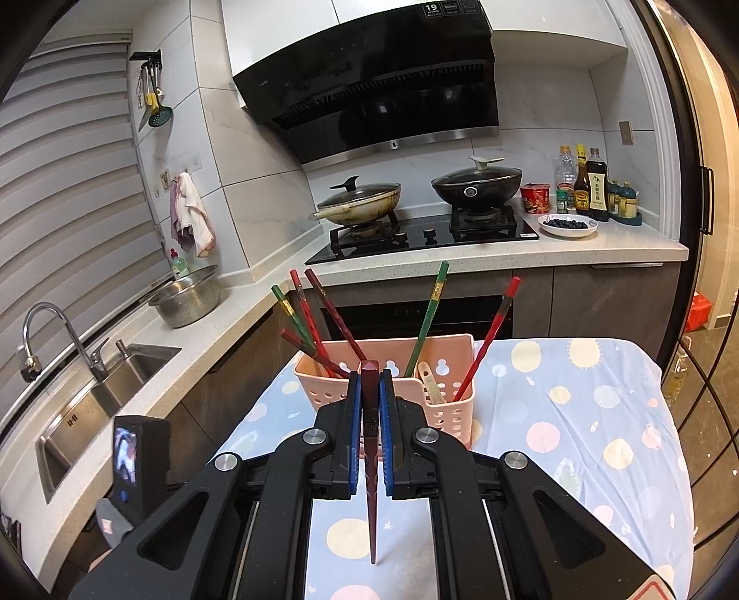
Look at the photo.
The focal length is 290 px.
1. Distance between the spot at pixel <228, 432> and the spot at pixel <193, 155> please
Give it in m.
0.892 metres
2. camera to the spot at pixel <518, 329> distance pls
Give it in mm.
763 millimetres
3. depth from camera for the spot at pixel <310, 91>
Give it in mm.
767 millimetres
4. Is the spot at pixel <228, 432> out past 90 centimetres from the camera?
no
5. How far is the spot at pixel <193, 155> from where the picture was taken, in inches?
29.3 inches
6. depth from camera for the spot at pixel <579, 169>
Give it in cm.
76.9 centimetres
